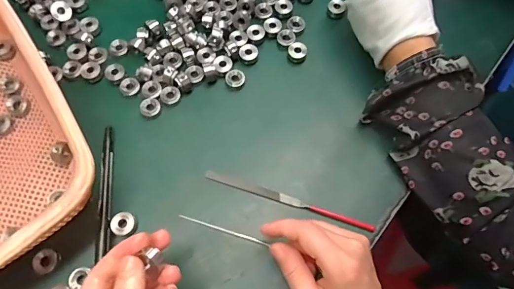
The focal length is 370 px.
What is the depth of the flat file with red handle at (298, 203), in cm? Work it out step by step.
Edges: (205, 173), (375, 229)
Real size ≈ 15.9 cm
Size in pixels = √((375 - 205)² + (229 - 173)²) = 179 px
Depth = focal length · real size / size in pixels = 370 · 15.9 / 179 = 32.9 cm
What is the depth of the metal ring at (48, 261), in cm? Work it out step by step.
Edges: (53, 249), (35, 273)
Real size ≈ 2.5 cm
Size in pixels = √((53 - 35)² + (273 - 249)²) = 30 px
Depth = focal length · real size / size in pixels = 370 · 2.5 / 30 = 30.8 cm
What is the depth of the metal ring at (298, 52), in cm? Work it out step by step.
Edges: (297, 41), (297, 63)
Real size ≈ 2.2 cm
Size in pixels = 63 - 41 = 22 px
Depth = focal length · real size / size in pixels = 370 · 2.2 / 22 = 37.0 cm
